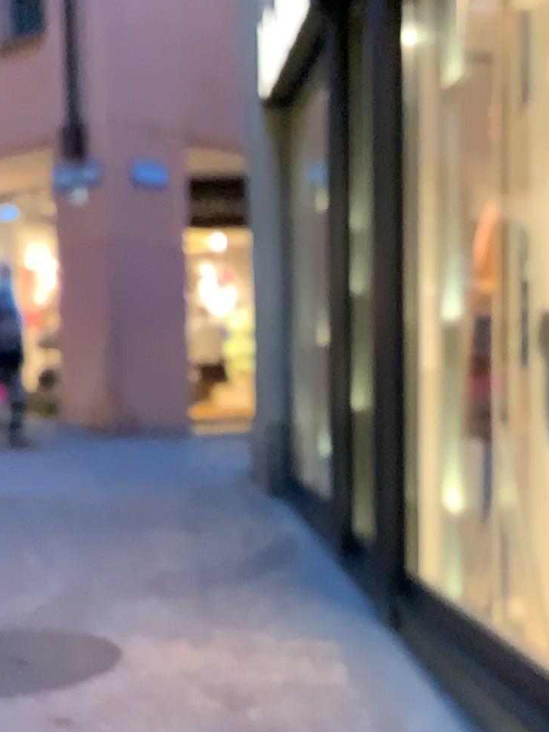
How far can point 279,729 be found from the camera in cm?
341

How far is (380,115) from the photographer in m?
4.45

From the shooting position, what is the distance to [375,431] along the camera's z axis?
457 cm

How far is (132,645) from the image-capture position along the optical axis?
14.2 feet

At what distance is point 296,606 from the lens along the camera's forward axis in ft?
15.7

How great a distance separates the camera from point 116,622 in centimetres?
466

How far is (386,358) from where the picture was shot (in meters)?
4.49
